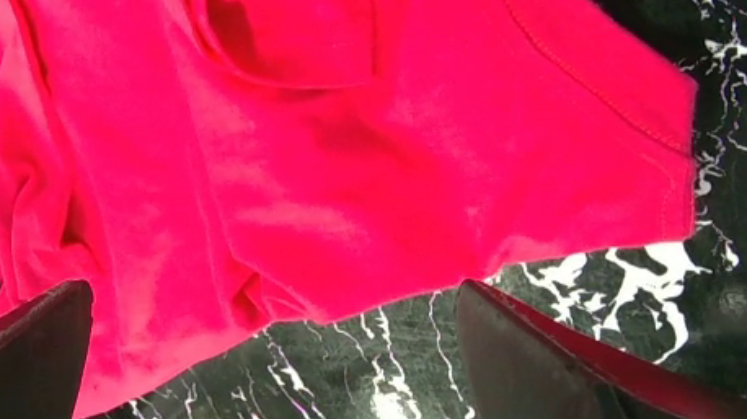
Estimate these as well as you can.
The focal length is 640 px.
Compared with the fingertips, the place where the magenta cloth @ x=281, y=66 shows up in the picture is higher.
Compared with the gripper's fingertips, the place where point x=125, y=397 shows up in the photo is lower.
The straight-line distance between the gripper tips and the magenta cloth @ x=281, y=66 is 10.7 cm.
